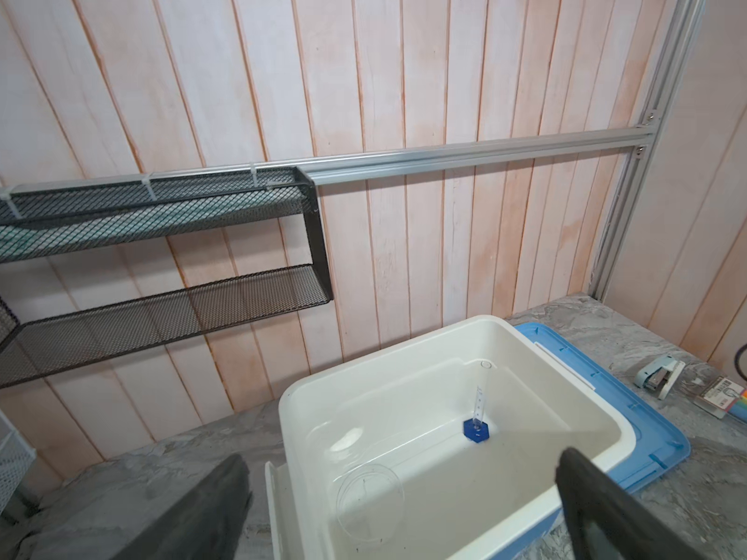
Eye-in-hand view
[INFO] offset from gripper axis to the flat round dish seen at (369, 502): Left: 1.5 in / down: 13.6 in.
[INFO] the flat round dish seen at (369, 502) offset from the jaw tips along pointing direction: 7.8 in.
